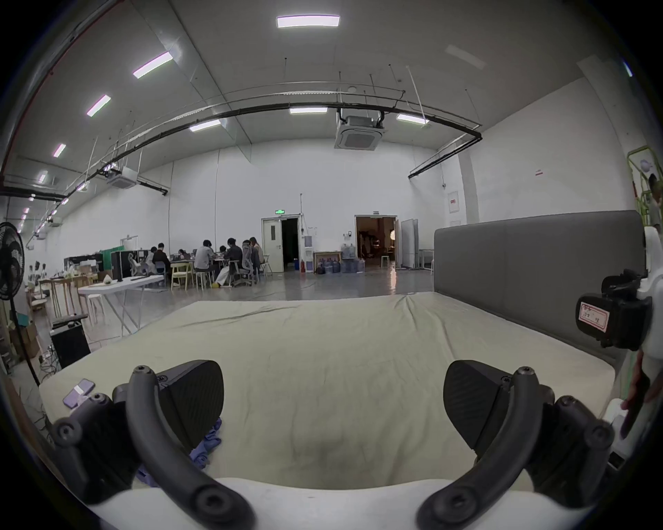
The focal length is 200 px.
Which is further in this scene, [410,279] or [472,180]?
[472,180]

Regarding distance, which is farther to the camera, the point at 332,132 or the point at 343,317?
the point at 332,132

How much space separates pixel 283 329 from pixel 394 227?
7279 millimetres

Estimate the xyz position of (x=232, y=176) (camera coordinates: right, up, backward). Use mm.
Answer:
(-3901, 3518, -6587)

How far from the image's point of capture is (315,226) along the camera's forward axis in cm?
710.2

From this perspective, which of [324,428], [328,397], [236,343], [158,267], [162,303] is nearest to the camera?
[324,428]

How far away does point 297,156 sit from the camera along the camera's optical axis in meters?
6.781

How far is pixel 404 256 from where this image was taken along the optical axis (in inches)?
274.36

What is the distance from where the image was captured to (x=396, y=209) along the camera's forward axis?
24.045 ft

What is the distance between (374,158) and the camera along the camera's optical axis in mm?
7060

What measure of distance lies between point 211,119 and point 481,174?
28.260 ft

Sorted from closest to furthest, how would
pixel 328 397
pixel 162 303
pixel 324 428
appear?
pixel 324 428 → pixel 328 397 → pixel 162 303

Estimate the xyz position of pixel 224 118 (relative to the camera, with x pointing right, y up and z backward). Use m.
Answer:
(-3.148, 4.327, -4.160)

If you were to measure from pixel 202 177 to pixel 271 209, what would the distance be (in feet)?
11.334

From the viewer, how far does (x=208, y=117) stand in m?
2.758

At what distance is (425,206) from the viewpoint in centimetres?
742.1

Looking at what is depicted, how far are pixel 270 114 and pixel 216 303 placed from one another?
6395 millimetres

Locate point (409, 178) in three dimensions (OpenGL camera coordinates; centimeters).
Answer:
(320.1, 363.4, -726.1)

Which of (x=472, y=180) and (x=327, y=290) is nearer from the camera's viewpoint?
(x=327, y=290)

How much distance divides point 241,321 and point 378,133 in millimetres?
4312

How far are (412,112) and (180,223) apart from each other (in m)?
8.838

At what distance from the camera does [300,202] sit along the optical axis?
6.972 meters

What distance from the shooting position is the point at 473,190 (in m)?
6.121
